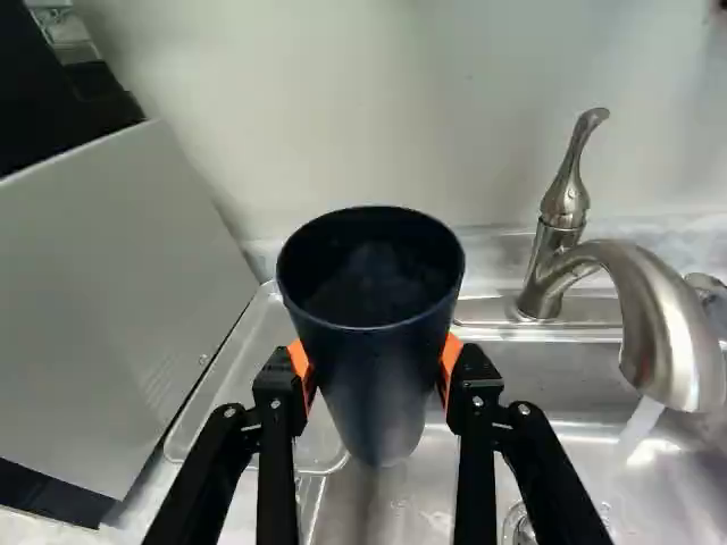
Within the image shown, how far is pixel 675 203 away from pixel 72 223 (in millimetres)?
740

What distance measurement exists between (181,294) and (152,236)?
8.1 centimetres

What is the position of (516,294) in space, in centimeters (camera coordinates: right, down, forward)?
(23.0, 1.9, 43.8)

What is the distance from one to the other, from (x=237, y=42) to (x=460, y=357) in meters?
0.445

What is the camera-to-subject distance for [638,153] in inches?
13.80

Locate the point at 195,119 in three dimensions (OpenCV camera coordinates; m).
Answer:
(-0.267, -0.246, 0.404)

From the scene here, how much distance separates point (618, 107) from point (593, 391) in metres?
0.399

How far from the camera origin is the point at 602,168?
0.369m

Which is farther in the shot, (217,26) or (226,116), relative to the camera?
(226,116)

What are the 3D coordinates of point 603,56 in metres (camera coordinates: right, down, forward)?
(0.258, -0.255, 0.293)

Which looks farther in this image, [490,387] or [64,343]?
[64,343]

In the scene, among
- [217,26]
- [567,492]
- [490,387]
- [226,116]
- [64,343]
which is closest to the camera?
[567,492]

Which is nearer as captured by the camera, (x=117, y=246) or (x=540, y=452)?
(x=540, y=452)

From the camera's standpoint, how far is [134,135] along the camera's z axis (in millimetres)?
307

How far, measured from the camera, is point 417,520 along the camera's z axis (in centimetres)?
41.4

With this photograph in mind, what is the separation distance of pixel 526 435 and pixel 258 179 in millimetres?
490

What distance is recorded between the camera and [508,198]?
1.361 ft

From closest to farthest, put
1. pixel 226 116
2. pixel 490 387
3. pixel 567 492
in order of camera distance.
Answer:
pixel 567 492, pixel 490 387, pixel 226 116

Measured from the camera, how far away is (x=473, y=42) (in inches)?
11.96

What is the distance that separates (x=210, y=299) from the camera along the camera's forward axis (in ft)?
1.346

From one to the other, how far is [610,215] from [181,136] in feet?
2.222

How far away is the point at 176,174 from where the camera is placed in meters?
0.359

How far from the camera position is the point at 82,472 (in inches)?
9.71
